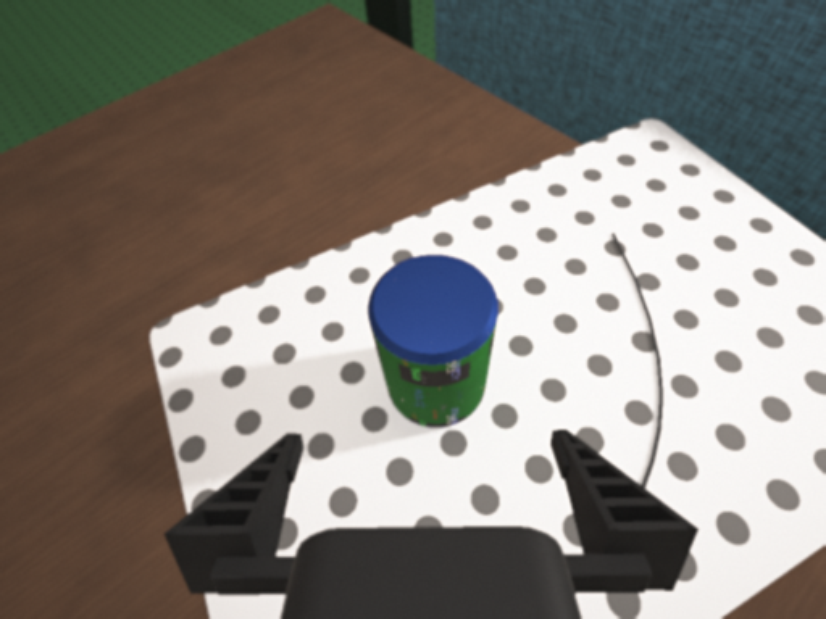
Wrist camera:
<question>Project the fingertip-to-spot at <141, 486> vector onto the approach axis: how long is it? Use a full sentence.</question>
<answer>The spot at <141, 486> lies ahead of the gripper tips, along the gripper axis, by 9.6 cm.</answer>
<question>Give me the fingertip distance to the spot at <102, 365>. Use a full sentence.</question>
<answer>The distance separating the spot at <102, 365> from the fingertips is 33.1 cm.</answer>
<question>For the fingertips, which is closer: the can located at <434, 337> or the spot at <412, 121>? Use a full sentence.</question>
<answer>Of the can located at <434, 337> and the spot at <412, 121>, the manipulator's fingertips sit nearer to the can located at <434, 337>.</answer>
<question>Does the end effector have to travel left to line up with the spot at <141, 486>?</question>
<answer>yes</answer>
